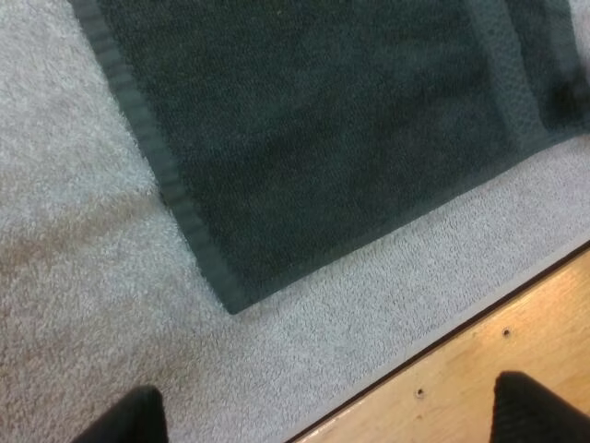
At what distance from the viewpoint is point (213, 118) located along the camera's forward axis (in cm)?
29.5

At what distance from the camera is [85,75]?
10.91 inches

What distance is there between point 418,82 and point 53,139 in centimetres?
20.1

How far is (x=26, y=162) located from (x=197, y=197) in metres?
0.08

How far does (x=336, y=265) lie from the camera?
1.037ft

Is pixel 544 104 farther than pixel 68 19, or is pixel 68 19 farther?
pixel 544 104

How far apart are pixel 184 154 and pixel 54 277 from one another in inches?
3.41

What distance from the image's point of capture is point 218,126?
0.972 ft

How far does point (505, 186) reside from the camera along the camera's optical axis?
350mm

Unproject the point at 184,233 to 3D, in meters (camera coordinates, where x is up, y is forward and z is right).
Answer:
(-0.001, 0.290, -0.063)

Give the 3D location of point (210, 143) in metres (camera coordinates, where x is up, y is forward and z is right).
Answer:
(0.046, 0.295, -0.050)

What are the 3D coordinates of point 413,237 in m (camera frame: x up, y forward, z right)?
(-0.004, 0.330, 0.063)

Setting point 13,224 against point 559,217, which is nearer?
point 13,224

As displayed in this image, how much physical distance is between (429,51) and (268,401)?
0.22 meters

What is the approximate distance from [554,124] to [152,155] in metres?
0.25

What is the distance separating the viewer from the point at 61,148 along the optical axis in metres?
0.27

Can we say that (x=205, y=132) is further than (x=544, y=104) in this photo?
No

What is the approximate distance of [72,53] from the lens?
27.6 centimetres

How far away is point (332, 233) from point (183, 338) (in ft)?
0.32

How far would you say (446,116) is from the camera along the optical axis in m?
0.34

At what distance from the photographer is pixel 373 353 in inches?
12.64
